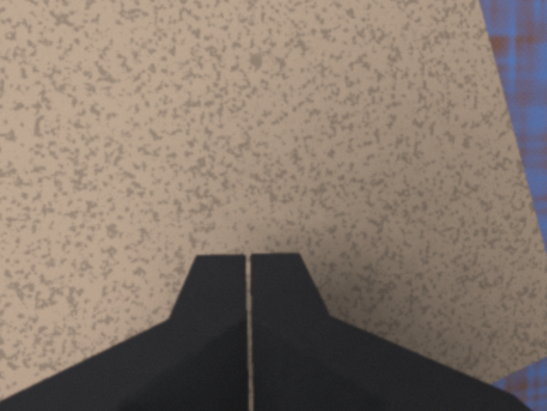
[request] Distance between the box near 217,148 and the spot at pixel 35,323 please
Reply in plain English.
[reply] It's about 5.9 centimetres.
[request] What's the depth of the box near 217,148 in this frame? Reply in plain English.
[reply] The depth is 11.5 centimetres.
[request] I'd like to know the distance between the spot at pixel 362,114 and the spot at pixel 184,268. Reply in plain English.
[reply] About 5.9 centimetres, straight-line.
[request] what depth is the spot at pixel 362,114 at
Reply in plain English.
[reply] Depth: 12.4 centimetres.
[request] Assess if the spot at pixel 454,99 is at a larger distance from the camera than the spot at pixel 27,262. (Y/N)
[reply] Y
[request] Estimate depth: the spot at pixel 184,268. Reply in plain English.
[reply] Somewhere near 11.5 centimetres.
